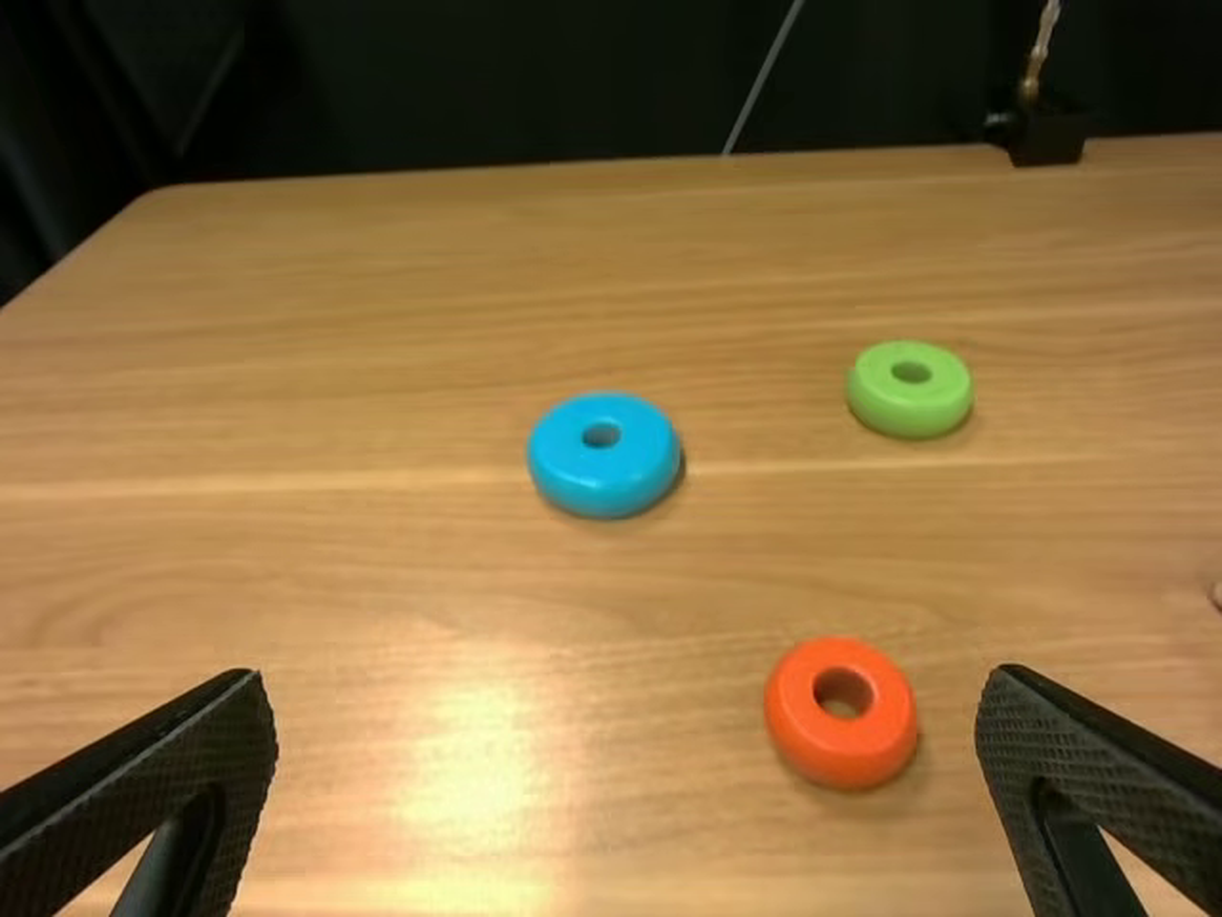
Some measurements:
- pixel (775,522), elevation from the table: 0.0cm
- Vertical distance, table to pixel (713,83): 3.4cm
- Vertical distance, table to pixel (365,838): 0.0cm
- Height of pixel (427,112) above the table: 2.7cm
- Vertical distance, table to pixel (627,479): 1.7cm
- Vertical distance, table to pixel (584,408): 2.0cm
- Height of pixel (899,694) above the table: 2.0cm
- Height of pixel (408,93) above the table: 4.3cm
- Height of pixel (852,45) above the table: 5.6cm
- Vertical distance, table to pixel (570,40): 7.2cm
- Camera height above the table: 21.3cm
